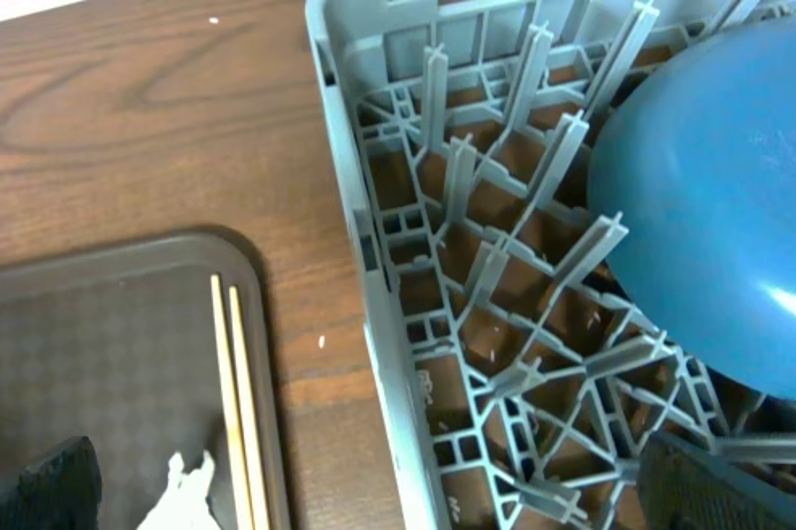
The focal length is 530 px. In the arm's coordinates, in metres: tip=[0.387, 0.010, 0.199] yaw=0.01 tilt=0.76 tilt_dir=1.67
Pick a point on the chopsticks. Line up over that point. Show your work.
Chopsticks: at (234, 404)
Going straight down, the gripper lands at: (396, 473)
Error right in the image: about -0.097 m
Error up in the image: about 0.035 m
Image right, in the arm's axes = (cos(yaw), sin(yaw)) = (cos(0.01), sin(0.01)) = (1.000, 0.010)
Image up, in the arm's axes = (-sin(yaw), cos(yaw)) = (-0.010, 1.000)
Move = error right * image right + error up * image up = -0.097 * (1.000, 0.010) + 0.035 * (-0.010, 1.000) = (-0.097, 0.034) m
Target = tip + move = (0.387, 0.010) + (-0.097, 0.034) = (0.290, 0.044) m
Distance to move = sqrt((-0.097)^2 + 0.034^2) = 0.103 m
Already lined up (within 0.02 m)? 0.103 >= 0.02, so no
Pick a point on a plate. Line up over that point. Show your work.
Plate: at (767, 194)
Going straight down, the gripper lands at: (396, 473)
Error right in the image: about 0.153 m
Error up in the image: about 0.108 m
Image right, in the arm's axes = (cos(yaw), sin(yaw)) = (cos(0.01), sin(0.01)) = (1.000, 0.010)
Image up, in the arm's axes = (-sin(yaw), cos(yaw)) = (-0.010, 1.000)
Move = error right * image right + error up * image up = 0.153 * (1.000, 0.010) + 0.108 * (-0.010, 1.000) = (0.152, 0.110) m
Target = tip + move = (0.387, 0.010) + (0.152, 0.110) = (0.539, 0.120) m
Distance to move = sqrt(0.152^2 + 0.110^2) = 0.188 m
Already lined up (within 0.02 m)? 0.188 >= 0.02, so no
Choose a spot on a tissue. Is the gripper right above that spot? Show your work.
Tissue: at (176, 525)
Going straight down, the gripper lands at: (396, 473)
Error right in the image: about -0.126 m
Error up in the image: about -0.031 m
Image right, in the arm's axes = (cos(yaw), sin(yaw)) = (cos(0.01), sin(0.01)) = (1.000, 0.010)
Image up, in the arm's axes = (-sin(yaw), cos(yaw)) = (-0.010, 1.000)
Move = error right * image right + error up * image up = -0.126 * (1.000, 0.010) + (-0.031) * (-0.010, 1.000) = (-0.126, -0.032) m
Target = tip + move = (0.387, 0.010) + (-0.126, -0.032) = (0.261, -0.022) m
Distance to move = sqrt((-0.126)^2 + (-0.032)^2) = 0.130 m
Lined up (within 0.02 m)? 0.130 >= 0.02, so no
